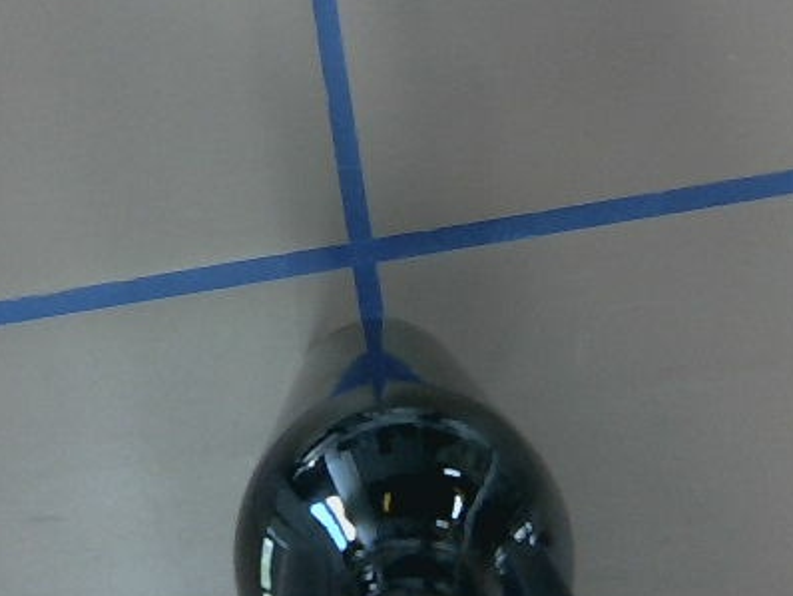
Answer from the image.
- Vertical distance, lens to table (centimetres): 37.4
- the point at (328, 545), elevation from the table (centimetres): 20.3
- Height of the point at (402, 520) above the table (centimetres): 20.6
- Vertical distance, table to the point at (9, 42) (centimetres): 0.0
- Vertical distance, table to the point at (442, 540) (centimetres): 21.1
